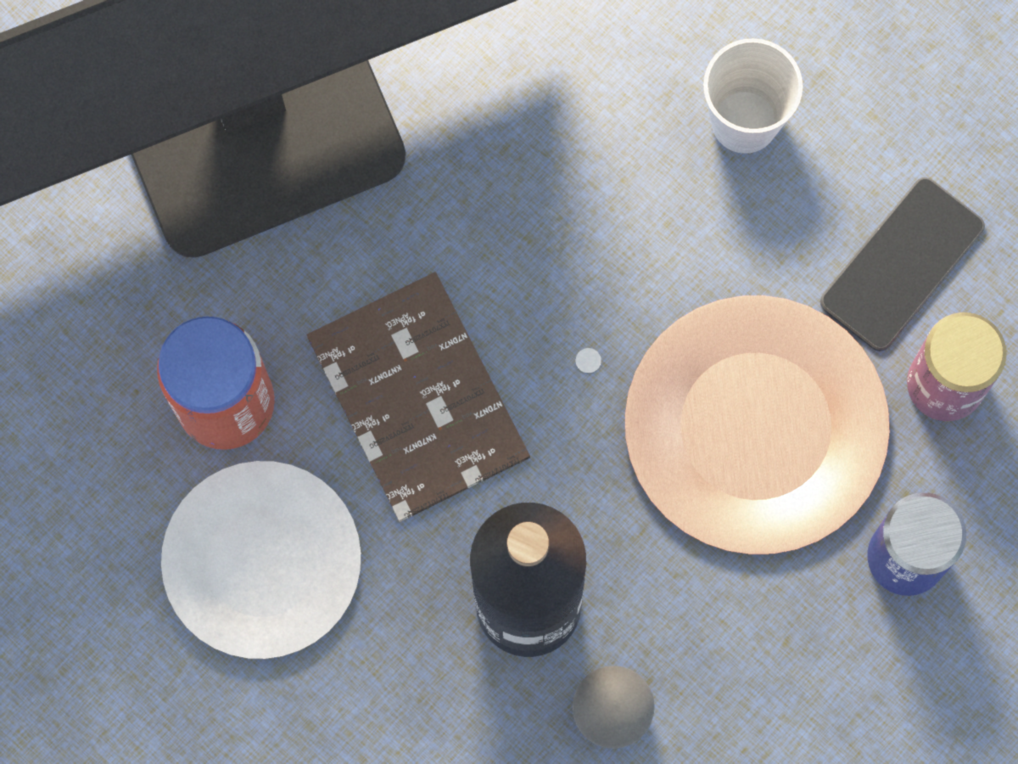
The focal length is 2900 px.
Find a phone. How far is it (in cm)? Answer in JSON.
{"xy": [902, 264], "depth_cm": 246.5}
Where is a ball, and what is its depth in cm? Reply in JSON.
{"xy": [613, 706], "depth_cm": 232.7}
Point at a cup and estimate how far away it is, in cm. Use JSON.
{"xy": [751, 93], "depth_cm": 250.4}
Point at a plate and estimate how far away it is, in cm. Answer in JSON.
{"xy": [260, 559], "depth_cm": 241.8}
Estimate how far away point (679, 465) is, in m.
2.429
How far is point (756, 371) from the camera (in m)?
2.450
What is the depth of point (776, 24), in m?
2.522
